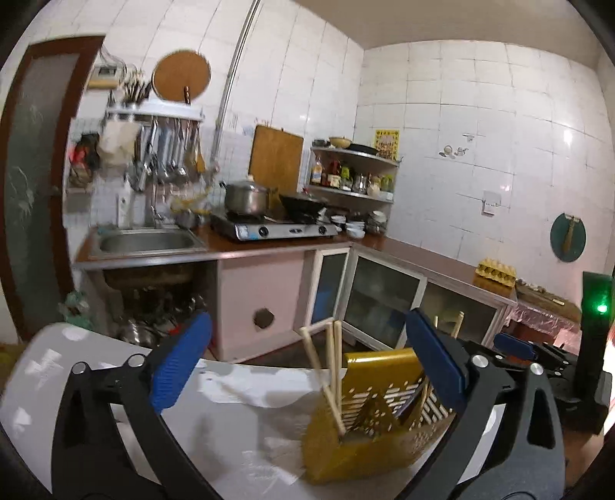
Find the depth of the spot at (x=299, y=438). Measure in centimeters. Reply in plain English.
Depth: 24.7 cm.
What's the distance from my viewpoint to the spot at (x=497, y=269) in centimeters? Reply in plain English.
It's 111.3 cm away.
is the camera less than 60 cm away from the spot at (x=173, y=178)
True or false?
False
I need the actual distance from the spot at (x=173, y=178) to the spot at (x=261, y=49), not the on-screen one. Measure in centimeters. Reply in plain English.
112.7 cm
